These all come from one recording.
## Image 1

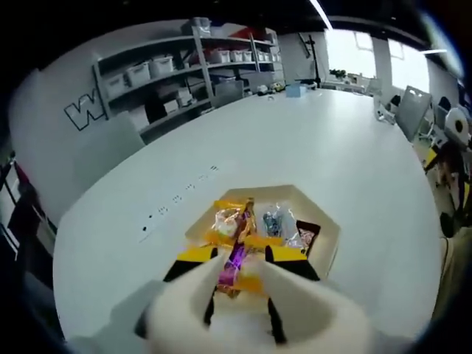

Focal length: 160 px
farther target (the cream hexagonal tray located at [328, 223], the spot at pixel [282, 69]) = the spot at pixel [282, 69]
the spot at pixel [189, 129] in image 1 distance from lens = 0.771 m
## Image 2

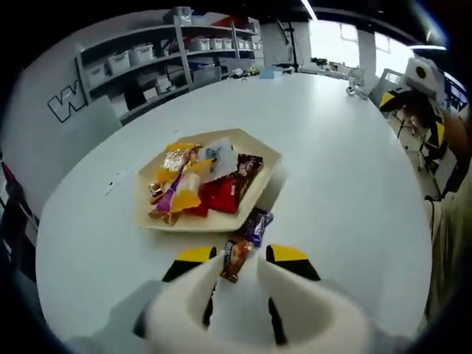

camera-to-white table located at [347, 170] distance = 0.202 m
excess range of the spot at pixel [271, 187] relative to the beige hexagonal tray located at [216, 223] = 0.039 m
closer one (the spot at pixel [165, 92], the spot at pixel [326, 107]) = the spot at pixel [326, 107]
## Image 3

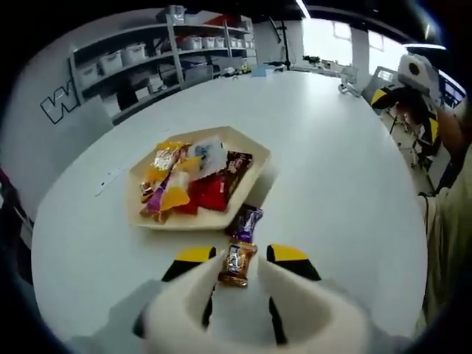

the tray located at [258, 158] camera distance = 0.208 m
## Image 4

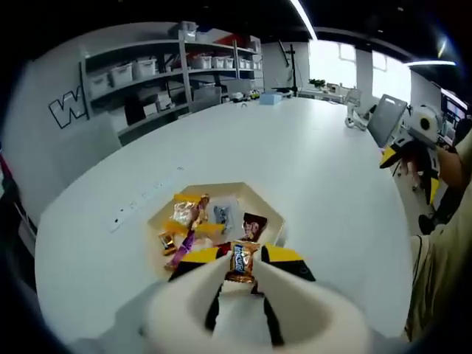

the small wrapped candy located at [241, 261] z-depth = 0.119 m
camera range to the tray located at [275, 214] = 0.224 m
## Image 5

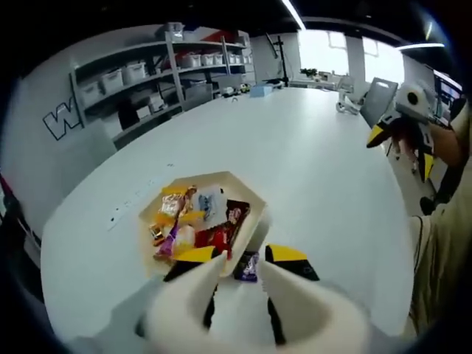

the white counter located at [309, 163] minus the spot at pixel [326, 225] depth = 0.129 m
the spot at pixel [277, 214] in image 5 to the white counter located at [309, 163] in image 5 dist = 0.163 m
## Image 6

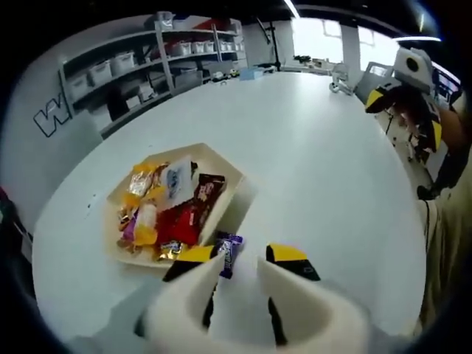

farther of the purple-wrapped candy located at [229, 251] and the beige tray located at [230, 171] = the beige tray
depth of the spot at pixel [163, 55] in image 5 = 1.791 m
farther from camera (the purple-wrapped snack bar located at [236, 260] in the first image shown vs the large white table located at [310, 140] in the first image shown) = the large white table
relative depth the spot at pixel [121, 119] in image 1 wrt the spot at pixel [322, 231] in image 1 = 0.469 m
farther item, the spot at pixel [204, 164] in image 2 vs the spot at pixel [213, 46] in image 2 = the spot at pixel [213, 46] in image 2
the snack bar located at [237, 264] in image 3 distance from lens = 0.121 m
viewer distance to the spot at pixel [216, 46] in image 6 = 2.364 m
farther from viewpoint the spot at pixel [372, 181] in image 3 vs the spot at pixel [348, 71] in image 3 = the spot at pixel [348, 71] in image 3
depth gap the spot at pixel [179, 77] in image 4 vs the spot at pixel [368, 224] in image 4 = 1.916 m
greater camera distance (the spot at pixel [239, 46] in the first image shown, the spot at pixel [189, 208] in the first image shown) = the spot at pixel [239, 46] in the first image shown
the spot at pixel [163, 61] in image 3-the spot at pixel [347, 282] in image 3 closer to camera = the spot at pixel [347, 282] in image 3
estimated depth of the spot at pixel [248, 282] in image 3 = 0.115 m
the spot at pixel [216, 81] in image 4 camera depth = 2.998 m
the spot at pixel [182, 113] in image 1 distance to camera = 2.240 m
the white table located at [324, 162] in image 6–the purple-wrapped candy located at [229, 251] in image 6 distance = 0.192 m
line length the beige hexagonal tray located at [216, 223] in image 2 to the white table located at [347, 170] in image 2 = 0.208 m
